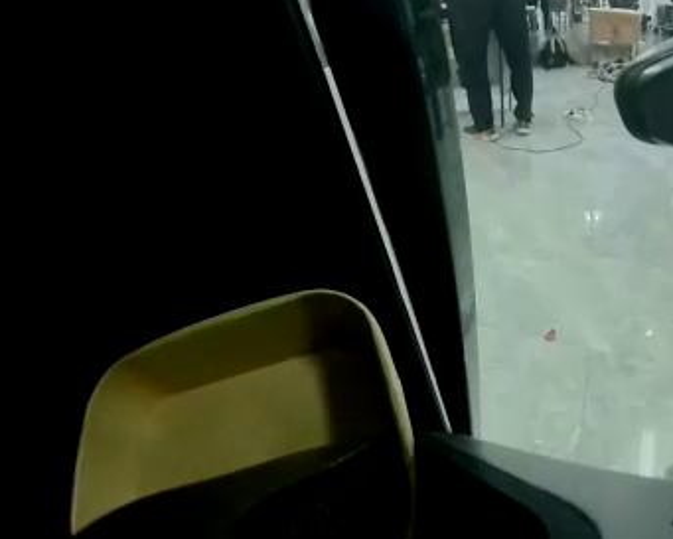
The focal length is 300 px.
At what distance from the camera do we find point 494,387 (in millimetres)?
633

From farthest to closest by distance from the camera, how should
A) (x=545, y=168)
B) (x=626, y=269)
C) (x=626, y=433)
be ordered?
(x=545, y=168)
(x=626, y=269)
(x=626, y=433)

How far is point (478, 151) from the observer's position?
1551 mm

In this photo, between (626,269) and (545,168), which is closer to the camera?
(626,269)

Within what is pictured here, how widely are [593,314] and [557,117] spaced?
172.4 cm

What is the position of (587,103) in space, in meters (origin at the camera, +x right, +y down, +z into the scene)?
(1.854, -1.353, 1.648)

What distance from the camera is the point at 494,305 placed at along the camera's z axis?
0.806 meters

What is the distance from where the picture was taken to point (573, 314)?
26.14 inches

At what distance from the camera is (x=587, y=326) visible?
0.620 m

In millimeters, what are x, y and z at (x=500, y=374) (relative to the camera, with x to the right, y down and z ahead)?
(411, 267, 651)

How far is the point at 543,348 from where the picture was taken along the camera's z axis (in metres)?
0.643

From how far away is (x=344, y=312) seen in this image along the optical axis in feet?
0.468

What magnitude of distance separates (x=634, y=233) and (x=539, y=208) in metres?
0.385

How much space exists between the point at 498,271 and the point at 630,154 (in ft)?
3.843

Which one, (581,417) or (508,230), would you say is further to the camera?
(508,230)

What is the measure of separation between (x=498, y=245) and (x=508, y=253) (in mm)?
59

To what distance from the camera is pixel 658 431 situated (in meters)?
0.363
